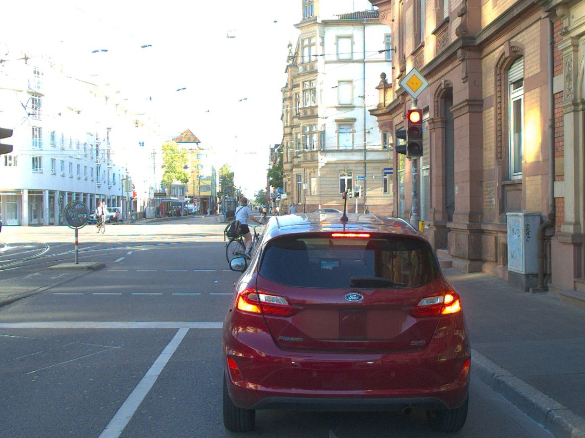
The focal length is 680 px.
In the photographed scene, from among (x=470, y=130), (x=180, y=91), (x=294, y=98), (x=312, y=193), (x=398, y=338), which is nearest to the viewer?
(x=398, y=338)

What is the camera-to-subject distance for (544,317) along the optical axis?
8740 mm

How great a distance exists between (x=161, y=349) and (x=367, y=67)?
57.3 m

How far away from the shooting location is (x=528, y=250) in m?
11.3

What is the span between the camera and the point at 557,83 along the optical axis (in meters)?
10.8

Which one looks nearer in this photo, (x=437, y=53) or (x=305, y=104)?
(x=437, y=53)

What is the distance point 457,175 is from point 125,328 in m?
9.18

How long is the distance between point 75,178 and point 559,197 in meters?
74.5

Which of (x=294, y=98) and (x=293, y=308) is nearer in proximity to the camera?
(x=293, y=308)

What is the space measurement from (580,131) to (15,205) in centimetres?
6779

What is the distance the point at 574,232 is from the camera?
1014 centimetres

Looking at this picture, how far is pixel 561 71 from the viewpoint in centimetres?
1077

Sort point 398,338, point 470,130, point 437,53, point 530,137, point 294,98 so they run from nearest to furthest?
point 398,338 → point 530,137 → point 470,130 → point 437,53 → point 294,98

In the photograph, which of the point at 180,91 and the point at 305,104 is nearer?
the point at 180,91

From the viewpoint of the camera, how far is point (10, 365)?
21.9ft

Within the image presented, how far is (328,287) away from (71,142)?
7864 cm

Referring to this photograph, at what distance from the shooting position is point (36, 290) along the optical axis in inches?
490

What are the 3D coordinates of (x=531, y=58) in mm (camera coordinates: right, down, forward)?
(4218, -2704, 11934)

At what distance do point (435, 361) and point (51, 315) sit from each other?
7.07 m

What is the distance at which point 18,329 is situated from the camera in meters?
8.63

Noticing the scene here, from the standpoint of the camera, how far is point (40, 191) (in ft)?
238

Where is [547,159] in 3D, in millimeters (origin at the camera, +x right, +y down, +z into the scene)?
(4290, -962, 11346)

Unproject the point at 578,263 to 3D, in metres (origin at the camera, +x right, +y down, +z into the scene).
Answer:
(4.27, 0.63, 10.08)
